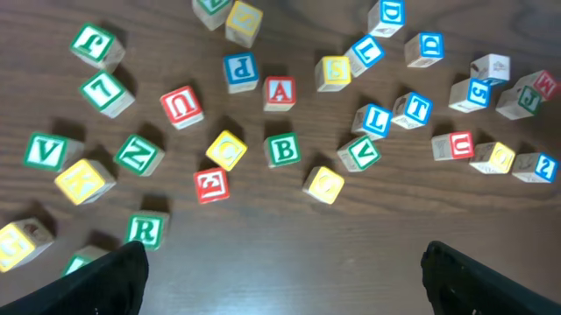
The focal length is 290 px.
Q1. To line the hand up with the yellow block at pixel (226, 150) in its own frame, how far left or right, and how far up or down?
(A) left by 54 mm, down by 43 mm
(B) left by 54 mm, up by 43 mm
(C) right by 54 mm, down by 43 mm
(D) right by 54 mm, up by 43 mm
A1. (A)

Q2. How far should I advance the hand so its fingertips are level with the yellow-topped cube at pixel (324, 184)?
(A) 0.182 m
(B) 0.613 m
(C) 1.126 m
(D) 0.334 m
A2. (A)

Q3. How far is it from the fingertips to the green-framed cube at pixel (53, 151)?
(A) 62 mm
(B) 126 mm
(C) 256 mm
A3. (C)

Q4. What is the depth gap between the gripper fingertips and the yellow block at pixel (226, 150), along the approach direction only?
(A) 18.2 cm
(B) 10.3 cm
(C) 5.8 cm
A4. (A)

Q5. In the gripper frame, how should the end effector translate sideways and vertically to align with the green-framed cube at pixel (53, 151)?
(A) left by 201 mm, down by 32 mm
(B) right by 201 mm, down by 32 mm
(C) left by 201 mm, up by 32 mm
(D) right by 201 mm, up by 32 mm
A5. (A)

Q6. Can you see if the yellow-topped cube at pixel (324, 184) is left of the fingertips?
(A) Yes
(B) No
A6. (B)

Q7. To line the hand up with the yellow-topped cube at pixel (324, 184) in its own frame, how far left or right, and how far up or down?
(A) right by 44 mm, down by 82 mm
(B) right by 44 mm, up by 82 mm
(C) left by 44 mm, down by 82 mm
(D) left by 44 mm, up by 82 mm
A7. (A)

